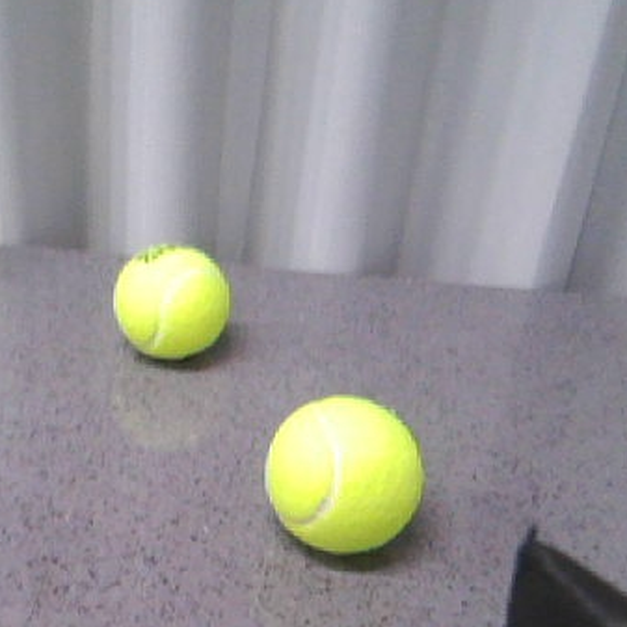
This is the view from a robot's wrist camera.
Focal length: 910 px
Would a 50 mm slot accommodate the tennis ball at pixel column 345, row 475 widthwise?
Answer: no
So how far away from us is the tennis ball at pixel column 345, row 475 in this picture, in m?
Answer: about 0.367 m
